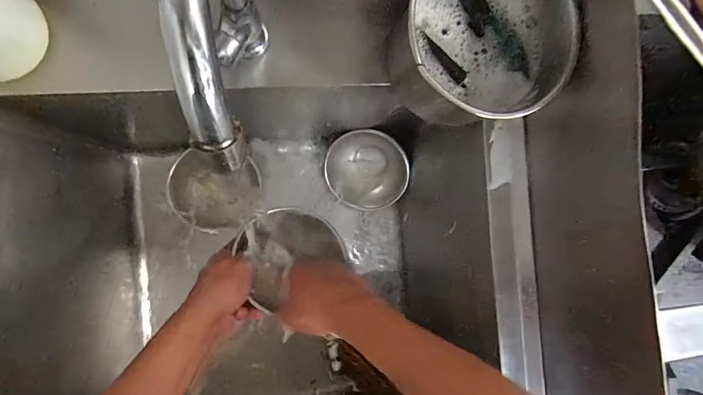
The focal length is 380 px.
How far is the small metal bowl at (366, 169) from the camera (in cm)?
73.5
